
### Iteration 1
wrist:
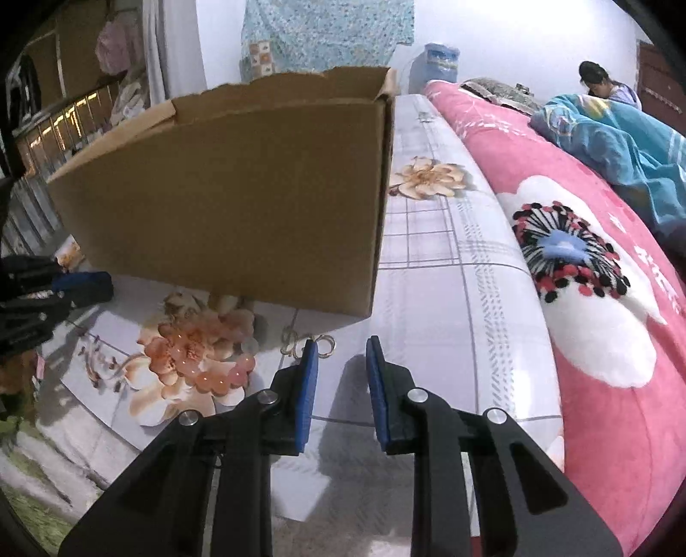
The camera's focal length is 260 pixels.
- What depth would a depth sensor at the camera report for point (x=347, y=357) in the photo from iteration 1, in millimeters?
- Point (x=347, y=357) in the photo from iteration 1 lies at roughly 135 millimetres from the camera.

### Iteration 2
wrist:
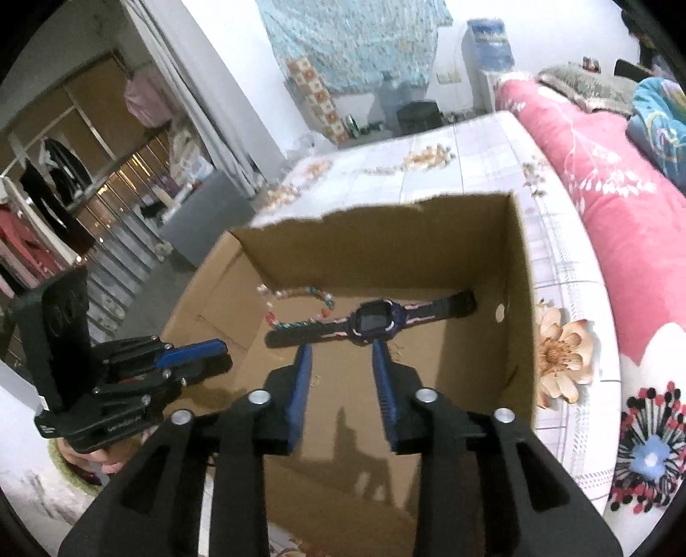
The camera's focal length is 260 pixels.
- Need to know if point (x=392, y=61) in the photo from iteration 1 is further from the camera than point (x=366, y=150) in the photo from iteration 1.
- yep
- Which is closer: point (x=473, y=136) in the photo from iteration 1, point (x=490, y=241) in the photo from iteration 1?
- Comparing point (x=473, y=136) in the photo from iteration 1 and point (x=490, y=241) in the photo from iteration 1, the smaller distance from the camera belongs to point (x=490, y=241) in the photo from iteration 1.
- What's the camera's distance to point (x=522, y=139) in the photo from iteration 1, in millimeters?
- The camera is separated from point (x=522, y=139) in the photo from iteration 1 by 303 millimetres.
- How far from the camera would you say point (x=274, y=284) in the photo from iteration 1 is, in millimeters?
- The estimated depth of point (x=274, y=284) in the photo from iteration 1 from the camera is 143 millimetres.
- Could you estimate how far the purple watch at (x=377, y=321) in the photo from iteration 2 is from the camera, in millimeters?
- From where the picture was taken, the purple watch at (x=377, y=321) in the photo from iteration 2 is about 252 millimetres away.
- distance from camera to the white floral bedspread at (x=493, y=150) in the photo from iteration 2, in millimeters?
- The white floral bedspread at (x=493, y=150) in the photo from iteration 2 lies at roughly 349 millimetres from the camera.
